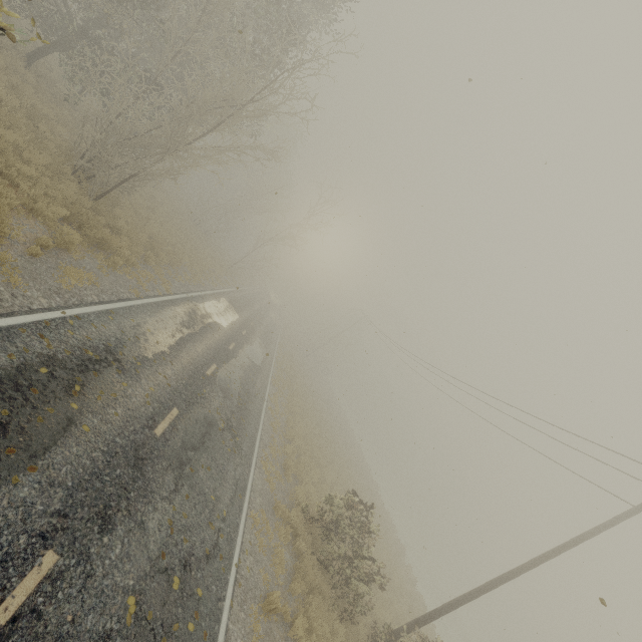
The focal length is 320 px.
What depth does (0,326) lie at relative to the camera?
597 cm

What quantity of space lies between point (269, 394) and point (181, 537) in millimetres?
13623

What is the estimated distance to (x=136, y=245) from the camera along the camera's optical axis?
14.9 meters

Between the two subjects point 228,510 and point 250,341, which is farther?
point 250,341

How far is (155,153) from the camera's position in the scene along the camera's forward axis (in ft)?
44.5

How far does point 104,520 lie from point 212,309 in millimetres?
15061

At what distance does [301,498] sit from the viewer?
43.8 feet

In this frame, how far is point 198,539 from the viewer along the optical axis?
7.11 m

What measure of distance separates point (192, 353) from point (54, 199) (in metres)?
7.05

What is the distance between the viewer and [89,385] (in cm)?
694

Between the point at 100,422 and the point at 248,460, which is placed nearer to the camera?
the point at 100,422

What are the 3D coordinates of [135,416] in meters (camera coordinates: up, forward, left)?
(-2.27, 7.61, 4.39)

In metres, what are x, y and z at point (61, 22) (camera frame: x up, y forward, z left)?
(15.47, 16.64, 13.44)

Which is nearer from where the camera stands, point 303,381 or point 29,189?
point 29,189

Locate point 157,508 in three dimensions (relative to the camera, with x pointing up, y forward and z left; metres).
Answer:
(-3.82, 6.56, 3.33)

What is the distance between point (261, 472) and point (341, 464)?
50.5 feet

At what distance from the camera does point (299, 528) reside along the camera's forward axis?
1180cm

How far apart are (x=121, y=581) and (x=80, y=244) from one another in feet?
32.7

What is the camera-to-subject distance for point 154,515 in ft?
21.0

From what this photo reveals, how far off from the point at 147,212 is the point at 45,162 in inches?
362

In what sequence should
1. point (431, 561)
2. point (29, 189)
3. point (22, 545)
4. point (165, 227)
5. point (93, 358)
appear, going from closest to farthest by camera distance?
point (22, 545), point (93, 358), point (29, 189), point (165, 227), point (431, 561)

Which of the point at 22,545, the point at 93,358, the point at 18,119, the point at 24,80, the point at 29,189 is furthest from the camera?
the point at 24,80

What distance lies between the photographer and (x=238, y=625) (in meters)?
6.94
